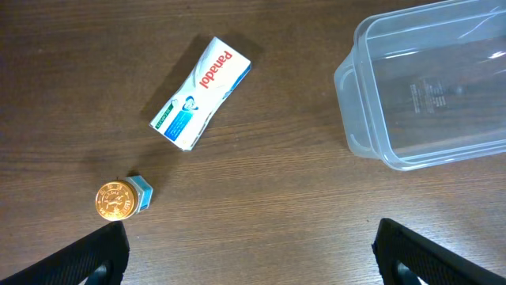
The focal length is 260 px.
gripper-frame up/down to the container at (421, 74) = Up by 1.0 centimetres.
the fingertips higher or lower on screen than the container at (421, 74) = Lower.
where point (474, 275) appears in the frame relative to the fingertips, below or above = Below.
